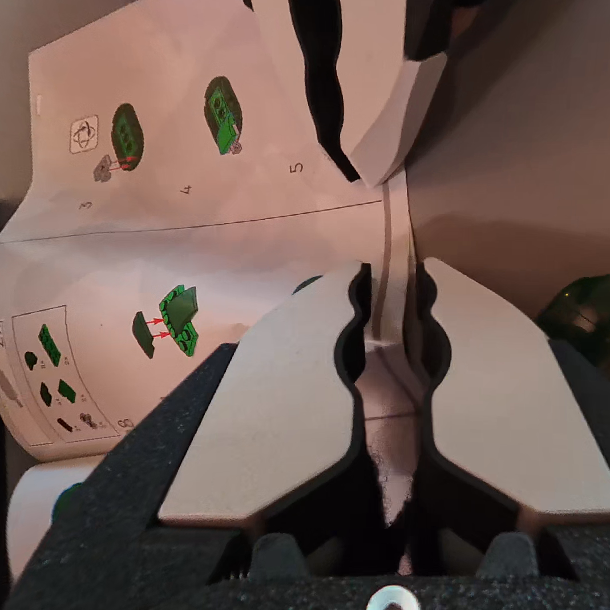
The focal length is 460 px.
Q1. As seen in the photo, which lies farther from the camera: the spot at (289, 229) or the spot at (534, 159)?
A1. spot at (289, 229)

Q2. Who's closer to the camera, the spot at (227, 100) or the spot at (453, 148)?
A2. spot at (453, 148)

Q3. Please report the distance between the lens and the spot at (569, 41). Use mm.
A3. 131

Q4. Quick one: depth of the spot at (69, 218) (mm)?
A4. 223

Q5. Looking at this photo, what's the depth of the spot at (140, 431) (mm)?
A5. 84

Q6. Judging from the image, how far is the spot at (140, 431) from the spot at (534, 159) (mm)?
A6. 131

